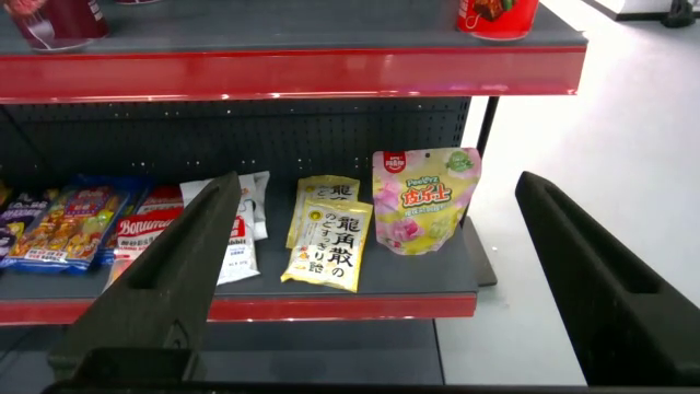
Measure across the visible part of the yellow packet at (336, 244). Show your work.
Actual size: about 11.9 cm
Opposite edges: (299, 237), (362, 250)
Size in pixels = sqrt((362 - 299)^2 + (250 - 237)^2) = 64 px
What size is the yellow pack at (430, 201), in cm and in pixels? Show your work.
Actual size: about 16.2 cm
Opposite edges: (374, 201), (468, 201)
Size in pixels = 468 - 374 = 94 px
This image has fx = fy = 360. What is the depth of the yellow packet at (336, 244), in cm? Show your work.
Distance = focal length * actual size / size in pixels = 360 * 11.9 / 64 = 66.9 cm
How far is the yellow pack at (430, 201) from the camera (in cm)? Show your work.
Distance = focal length * actual size / size in pixels = 360 * 16.2 / 94 = 62.0 cm
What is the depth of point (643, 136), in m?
1.707
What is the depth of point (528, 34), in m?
0.311
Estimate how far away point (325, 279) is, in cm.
60.9
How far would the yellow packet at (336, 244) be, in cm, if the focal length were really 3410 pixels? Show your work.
Distance = focal length * actual size / size in pixels = 3410 * 11.9 / 64 = 634.0 cm
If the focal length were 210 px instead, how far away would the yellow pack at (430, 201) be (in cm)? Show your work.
Distance = focal length * actual size / size in pixels = 210 * 16.2 / 94 = 36.2 cm
